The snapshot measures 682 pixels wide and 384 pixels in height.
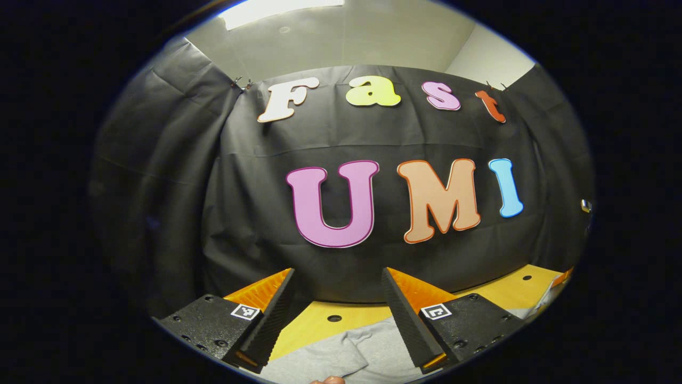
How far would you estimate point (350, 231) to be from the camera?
1.847 ft

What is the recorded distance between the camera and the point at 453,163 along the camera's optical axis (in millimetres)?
523

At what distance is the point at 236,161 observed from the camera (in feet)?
2.048

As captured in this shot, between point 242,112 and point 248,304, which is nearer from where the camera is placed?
point 248,304

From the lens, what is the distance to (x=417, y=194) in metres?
0.534

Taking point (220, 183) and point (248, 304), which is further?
point (220, 183)

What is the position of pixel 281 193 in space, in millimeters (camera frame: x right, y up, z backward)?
(-226, 5, -621)

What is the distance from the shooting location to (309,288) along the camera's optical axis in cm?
58.7

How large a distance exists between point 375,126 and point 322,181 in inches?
12.59

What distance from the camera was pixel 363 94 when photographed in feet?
2.119

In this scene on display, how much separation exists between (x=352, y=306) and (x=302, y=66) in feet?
4.743

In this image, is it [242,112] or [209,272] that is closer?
[209,272]

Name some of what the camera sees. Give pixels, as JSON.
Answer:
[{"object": "sweatshirt", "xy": [367, 352]}]

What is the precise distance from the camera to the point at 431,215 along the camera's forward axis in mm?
516

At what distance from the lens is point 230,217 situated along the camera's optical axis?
59.2 centimetres

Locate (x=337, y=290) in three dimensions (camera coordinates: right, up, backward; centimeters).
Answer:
(-1.4, -42.4, -56.8)

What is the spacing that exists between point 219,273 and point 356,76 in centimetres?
126.0

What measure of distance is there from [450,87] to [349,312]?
50.20 inches
